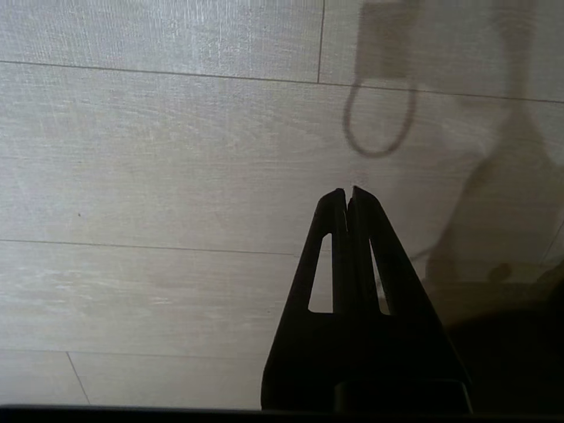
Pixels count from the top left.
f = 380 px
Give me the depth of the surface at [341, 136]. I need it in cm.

Roughly 35.8 cm.

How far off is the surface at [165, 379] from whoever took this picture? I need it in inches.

Its depth is about 23.4 in.

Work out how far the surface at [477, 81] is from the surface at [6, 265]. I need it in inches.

It comes to 21.7 in.

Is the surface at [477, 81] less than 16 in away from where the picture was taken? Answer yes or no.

Yes

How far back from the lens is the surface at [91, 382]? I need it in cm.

Roughly 60.9 cm from the viewpoint.

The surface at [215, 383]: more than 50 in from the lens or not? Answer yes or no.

No

